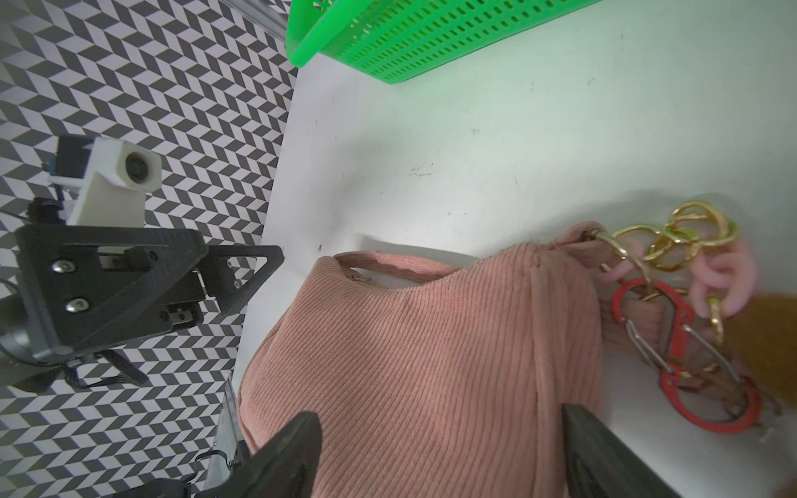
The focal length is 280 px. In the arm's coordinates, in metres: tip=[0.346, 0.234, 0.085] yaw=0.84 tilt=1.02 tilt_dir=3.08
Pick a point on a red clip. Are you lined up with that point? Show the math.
Red clip: at (672, 340)
Where the gripper would land, going straight down: (470, 406)
Offset right in the image ≈ 0.063 m
Offset up in the image ≈ 0.024 m
Image right, in the arm's axes = (cos(yaw), sin(yaw)) = (cos(0.84), sin(0.84)) = (0.667, 0.745)
Image up, in the arm's axes = (-sin(yaw), cos(yaw)) = (-0.745, 0.667)
Move = offset right · image right + offset up · image up = 0.063 · (0.667, 0.745) + 0.024 · (-0.745, 0.667) = (0.024, 0.063) m
Target = tip + move = (0.346, 0.234) + (0.024, 0.063) = (0.370, 0.297) m
Length of the move = √(0.024² + 0.063²) = 0.067 m
Lined up (within 0.02 m)? 0.067 ≥ 0.02, so no
